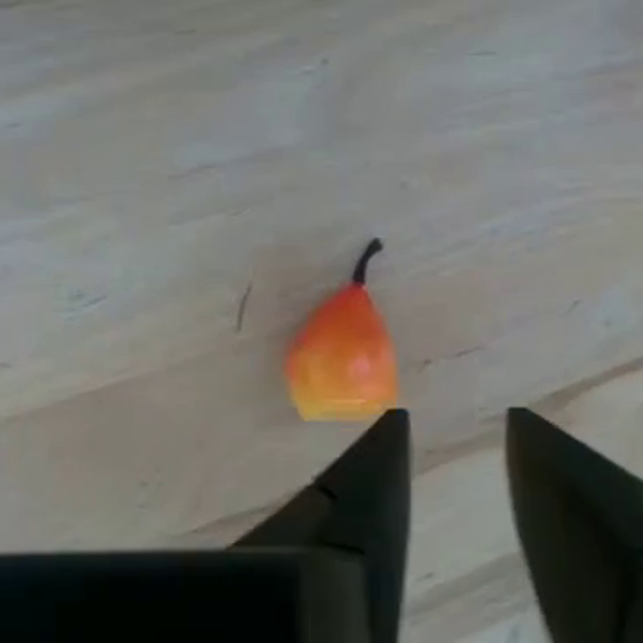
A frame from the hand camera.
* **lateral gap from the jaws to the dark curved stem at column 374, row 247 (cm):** left 2
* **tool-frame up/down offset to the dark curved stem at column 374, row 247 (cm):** up 2
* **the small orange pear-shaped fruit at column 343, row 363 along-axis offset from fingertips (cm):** 4
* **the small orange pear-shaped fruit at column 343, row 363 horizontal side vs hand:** left
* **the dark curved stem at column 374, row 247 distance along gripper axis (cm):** 7
